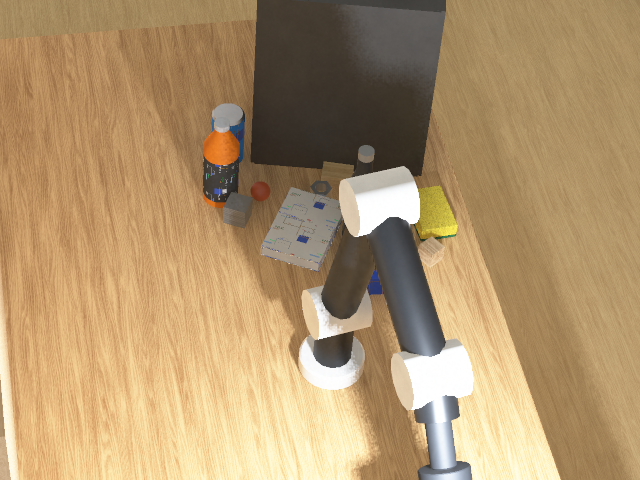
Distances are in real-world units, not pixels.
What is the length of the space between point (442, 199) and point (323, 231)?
0.835ft

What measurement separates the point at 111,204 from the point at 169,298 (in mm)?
271

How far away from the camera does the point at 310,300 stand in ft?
9.459

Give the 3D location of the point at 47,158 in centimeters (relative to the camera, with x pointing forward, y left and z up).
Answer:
(335.1, 55.1, 16.5)

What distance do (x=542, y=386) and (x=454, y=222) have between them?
0.822 meters

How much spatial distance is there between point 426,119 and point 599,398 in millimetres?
1000

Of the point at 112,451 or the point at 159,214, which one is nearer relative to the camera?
the point at 112,451

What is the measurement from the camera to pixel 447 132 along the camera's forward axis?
4.509 m

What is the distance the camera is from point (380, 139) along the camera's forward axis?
3308mm

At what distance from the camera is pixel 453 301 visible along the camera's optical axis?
124.27 inches

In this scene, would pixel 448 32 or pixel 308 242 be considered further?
pixel 448 32

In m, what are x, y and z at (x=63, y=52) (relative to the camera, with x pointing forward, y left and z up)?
(3.572, 0.552, 0.404)

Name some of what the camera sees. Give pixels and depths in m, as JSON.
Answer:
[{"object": "ball", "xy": [260, 191], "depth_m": 3.277}, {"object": "nut", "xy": [322, 187], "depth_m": 3.330}]

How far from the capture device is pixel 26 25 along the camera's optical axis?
4704 millimetres

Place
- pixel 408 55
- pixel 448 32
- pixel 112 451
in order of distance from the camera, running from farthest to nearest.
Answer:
pixel 448 32, pixel 408 55, pixel 112 451

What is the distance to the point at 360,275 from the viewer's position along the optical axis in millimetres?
2721

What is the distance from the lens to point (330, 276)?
2.786 metres

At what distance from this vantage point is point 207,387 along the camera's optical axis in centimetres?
298.2
